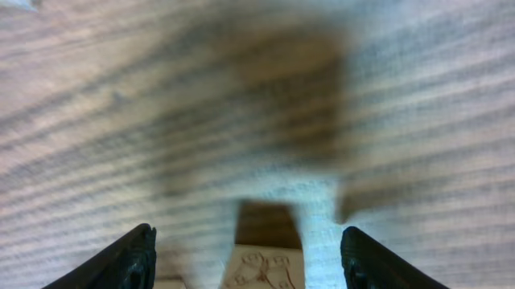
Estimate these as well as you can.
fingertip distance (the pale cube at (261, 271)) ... 1.5cm.
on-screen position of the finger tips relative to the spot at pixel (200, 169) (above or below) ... Below.
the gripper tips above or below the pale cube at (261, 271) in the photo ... Above.
